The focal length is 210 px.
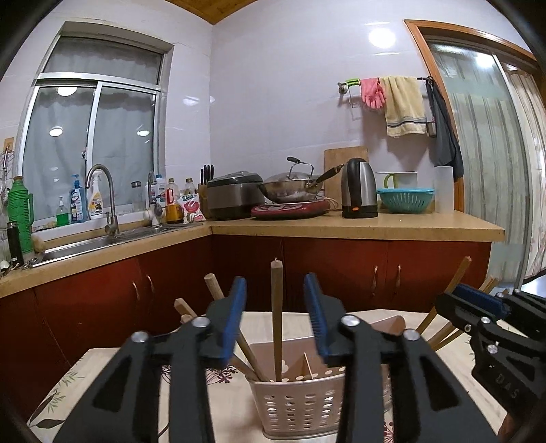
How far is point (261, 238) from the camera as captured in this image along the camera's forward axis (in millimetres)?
788

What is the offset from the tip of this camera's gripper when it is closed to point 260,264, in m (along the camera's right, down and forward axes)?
(-0.052, 0.106, 0.684)

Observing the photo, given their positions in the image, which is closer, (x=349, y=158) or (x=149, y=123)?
(x=349, y=158)

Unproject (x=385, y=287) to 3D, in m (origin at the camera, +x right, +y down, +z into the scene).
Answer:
(0.353, 0.186, 0.578)

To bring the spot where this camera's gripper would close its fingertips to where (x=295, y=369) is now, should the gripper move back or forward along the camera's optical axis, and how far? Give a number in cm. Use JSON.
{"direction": "forward", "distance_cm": 7.8}

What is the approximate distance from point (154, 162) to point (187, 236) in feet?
2.960

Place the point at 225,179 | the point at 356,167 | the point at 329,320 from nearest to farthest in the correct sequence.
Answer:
1. the point at 329,320
2. the point at 356,167
3. the point at 225,179

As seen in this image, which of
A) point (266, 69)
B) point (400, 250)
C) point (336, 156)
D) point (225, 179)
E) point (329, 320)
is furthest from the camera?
point (266, 69)

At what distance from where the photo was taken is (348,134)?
1065 millimetres

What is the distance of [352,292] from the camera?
63.6 cm

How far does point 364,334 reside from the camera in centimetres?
6.8

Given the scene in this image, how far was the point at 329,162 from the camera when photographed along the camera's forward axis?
1.133m

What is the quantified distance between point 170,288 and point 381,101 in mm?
1317

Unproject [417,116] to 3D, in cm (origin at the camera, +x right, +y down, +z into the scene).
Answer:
(73.4, -57.9, 77.0)

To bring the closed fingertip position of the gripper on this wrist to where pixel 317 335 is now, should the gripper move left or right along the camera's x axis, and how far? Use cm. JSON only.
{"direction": "right", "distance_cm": 1.9}

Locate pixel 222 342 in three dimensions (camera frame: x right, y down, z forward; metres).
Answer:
(-0.019, 0.043, 0.068)

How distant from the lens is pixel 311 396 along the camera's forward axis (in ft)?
0.490

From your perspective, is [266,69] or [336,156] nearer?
[336,156]

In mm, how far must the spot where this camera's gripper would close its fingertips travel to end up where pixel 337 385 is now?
126

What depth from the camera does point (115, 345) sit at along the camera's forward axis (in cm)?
47.4

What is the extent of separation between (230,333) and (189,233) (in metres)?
0.809

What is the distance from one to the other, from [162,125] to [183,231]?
100.1 cm

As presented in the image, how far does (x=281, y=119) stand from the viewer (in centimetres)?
125.8

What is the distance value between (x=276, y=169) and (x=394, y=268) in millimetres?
1003

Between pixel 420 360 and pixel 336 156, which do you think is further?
pixel 336 156

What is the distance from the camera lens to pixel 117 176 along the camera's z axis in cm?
110.1

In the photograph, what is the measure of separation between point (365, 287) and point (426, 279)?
20.6 cm
